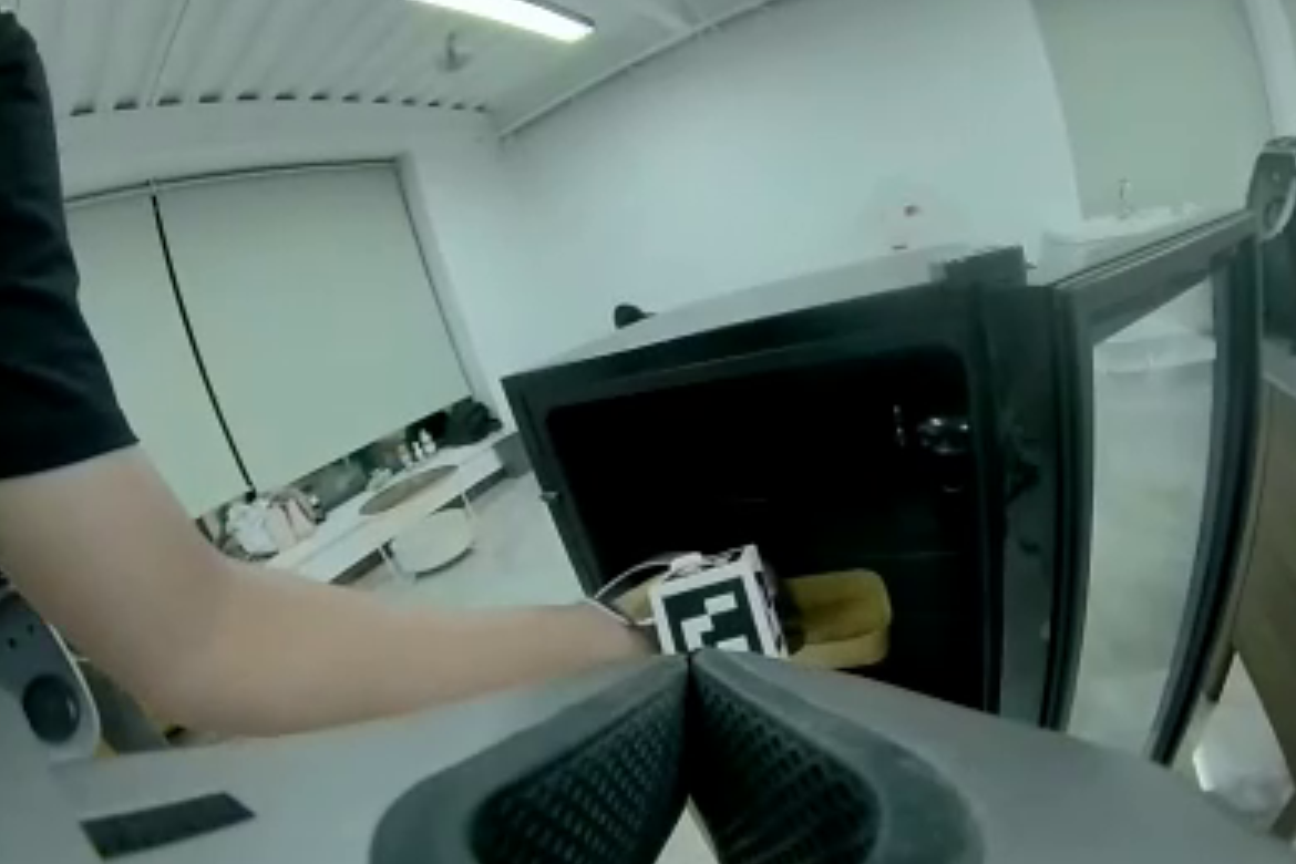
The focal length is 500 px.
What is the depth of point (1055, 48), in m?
2.449
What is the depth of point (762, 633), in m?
0.269
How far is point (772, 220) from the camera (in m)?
3.561
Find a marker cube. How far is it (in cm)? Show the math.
Pixel: (712, 609)
Edge pixels: (652, 621), (773, 599)
Apparent size = sqrt((773 - 652)^2 + (621 - 599)^2) = 123 px
Real size: about 7.2 cm
Distance from the camera = focal length * real size / apparent size = 500 * 7.2 / 123 = 29.3 cm
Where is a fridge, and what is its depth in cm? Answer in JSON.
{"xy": [772, 476], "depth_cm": 43.4}
